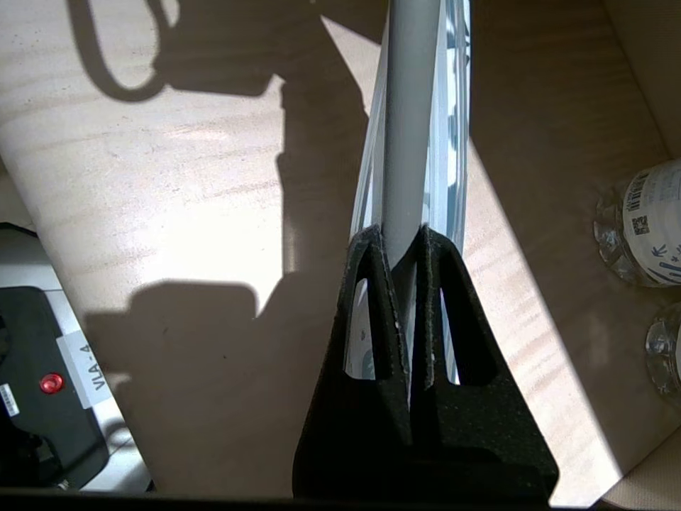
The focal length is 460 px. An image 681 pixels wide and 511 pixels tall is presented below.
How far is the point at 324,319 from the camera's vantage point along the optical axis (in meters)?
0.214

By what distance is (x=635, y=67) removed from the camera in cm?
29.6

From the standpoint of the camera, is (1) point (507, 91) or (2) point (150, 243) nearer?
(2) point (150, 243)

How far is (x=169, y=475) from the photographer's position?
0.191 m

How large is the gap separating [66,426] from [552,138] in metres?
0.686

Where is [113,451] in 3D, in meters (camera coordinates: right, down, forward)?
(-0.315, 0.272, 0.643)

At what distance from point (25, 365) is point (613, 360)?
695 mm

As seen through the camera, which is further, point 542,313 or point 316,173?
point 542,313

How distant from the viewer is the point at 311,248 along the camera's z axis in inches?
8.54

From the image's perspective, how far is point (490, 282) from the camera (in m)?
0.243

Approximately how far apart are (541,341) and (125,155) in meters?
0.227

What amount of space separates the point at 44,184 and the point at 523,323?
0.239 m

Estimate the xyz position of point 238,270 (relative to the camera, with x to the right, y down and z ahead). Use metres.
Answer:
(-0.045, 0.007, 0.206)

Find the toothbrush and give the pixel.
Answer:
[410,141]

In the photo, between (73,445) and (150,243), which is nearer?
(150,243)

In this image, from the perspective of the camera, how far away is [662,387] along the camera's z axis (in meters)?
0.256

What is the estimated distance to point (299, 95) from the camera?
0.227 meters

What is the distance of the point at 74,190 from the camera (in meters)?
0.195
